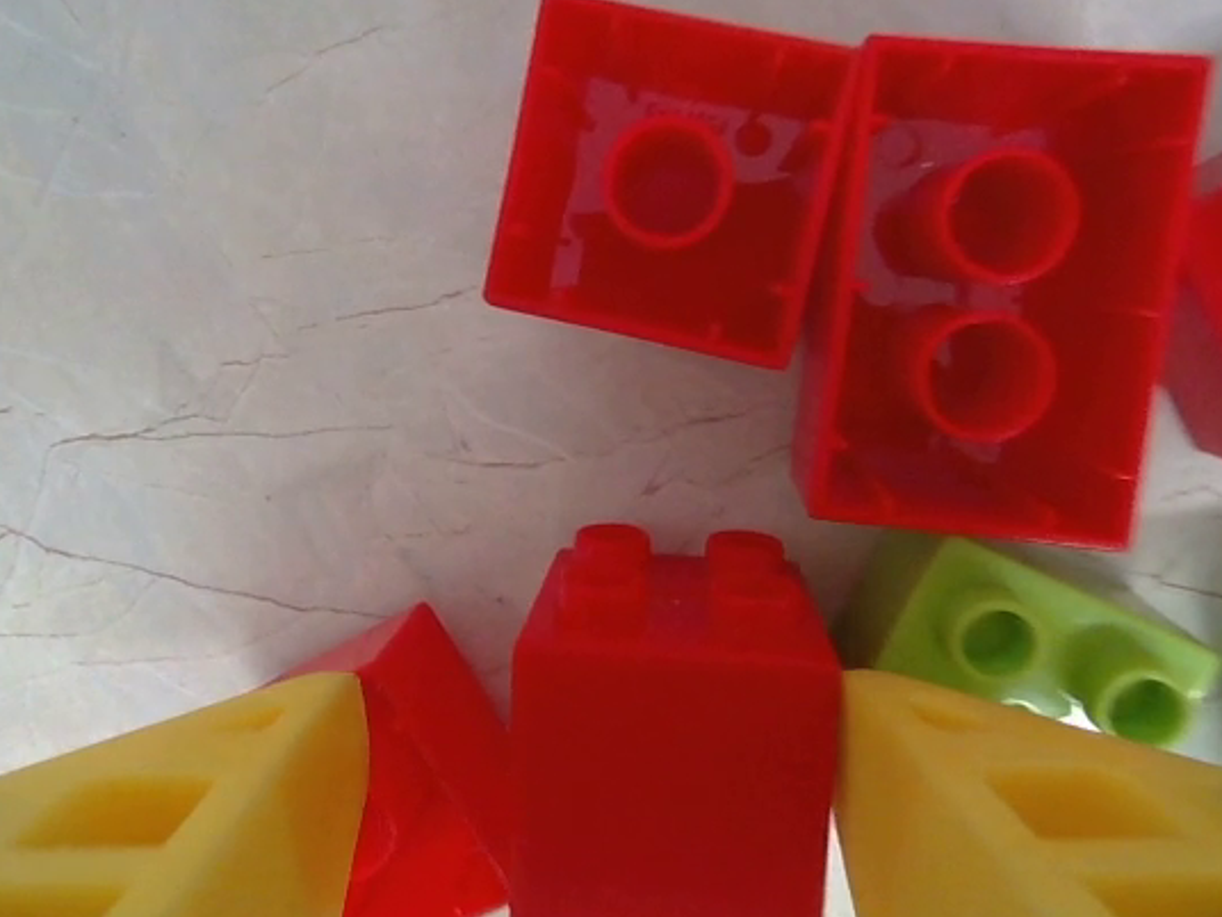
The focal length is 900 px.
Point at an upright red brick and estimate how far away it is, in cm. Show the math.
Position in the image: (669, 721)
Opposite edges: (509, 725), (837, 725)
Apparent span = 837 - 509 = 328 px
Real span ≈ 3.1 cm
Depth = focal length · real span / apparent span = 900 · 3.1 / 328 = 8.5 cm
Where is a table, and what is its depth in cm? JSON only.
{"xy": [144, 174], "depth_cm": 11.8}
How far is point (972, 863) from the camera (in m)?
0.060
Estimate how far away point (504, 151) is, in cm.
11.3
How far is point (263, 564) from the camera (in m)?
0.123
